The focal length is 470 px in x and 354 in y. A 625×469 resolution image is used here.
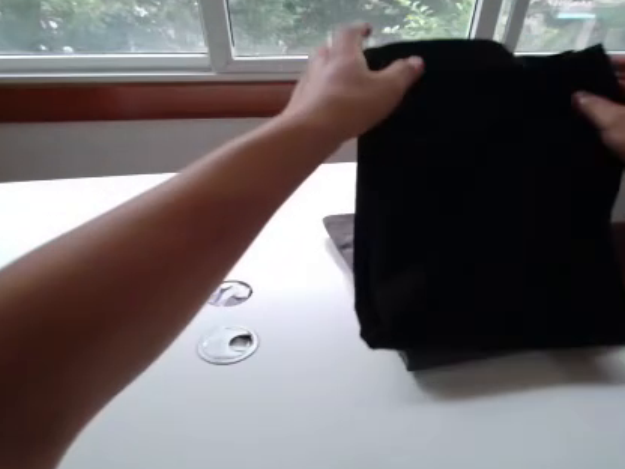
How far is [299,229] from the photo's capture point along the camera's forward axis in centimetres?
74.8

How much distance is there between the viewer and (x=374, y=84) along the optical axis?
296 millimetres

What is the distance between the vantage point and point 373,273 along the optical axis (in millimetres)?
329

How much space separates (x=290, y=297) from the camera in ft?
1.983

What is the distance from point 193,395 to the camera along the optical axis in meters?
0.475
